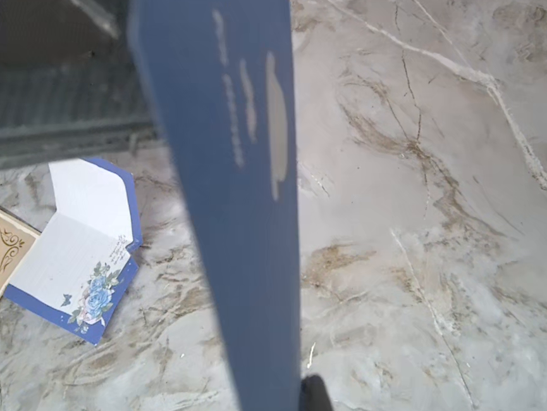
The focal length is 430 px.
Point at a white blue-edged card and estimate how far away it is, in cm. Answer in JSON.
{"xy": [76, 271], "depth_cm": 40.6}
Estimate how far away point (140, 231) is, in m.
0.418
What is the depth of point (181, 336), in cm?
36.9
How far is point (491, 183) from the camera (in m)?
0.373
